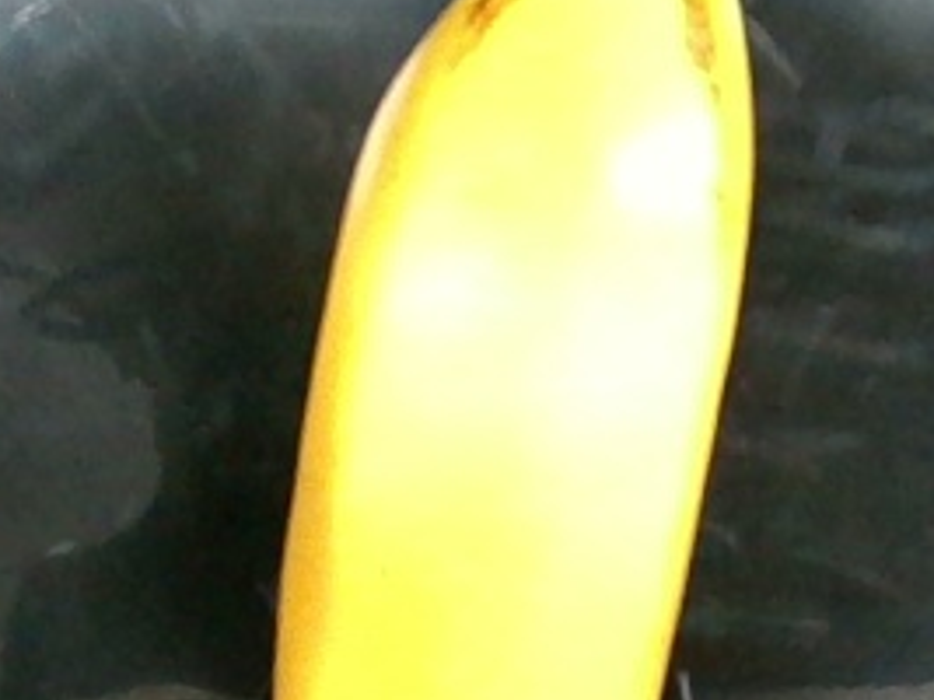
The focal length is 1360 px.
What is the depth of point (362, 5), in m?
0.152
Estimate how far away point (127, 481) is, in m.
0.165
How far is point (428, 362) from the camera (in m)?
0.109
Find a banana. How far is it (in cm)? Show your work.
Position in the image: (515, 477)
Edge pixels: (298, 446), (697, 517)
Span in pixels = √((697 - 298)² + (517 - 446)²) = 405 px
Real span ≈ 3.5 cm
Distance from the camera = focal length × real span / span in pixels = 1360 × 3.5 / 405 = 11.8 cm
